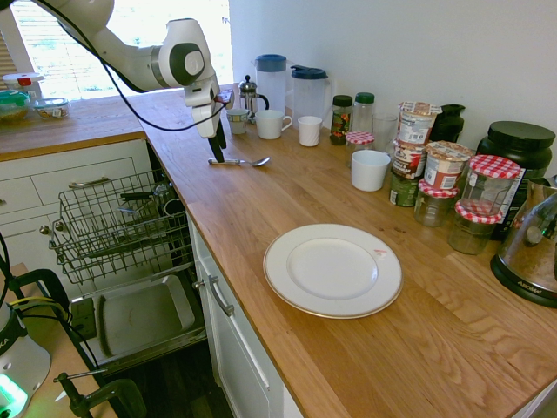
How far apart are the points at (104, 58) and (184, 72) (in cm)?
15.7
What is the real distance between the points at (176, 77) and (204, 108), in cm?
10.5
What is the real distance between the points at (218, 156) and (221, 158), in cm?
1.1
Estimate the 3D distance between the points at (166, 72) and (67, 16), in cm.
20.9
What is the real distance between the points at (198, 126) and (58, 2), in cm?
36.4
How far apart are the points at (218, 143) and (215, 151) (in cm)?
2.6
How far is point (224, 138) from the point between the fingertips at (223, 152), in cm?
4.8
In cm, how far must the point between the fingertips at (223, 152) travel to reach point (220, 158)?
5.0
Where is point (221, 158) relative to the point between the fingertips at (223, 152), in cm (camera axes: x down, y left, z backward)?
2.2, -0.3, 4.5
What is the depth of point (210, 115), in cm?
79.9
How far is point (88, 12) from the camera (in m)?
0.513
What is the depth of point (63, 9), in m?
0.496
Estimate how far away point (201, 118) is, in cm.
80.1
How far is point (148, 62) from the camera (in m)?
0.708
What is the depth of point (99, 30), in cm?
55.7
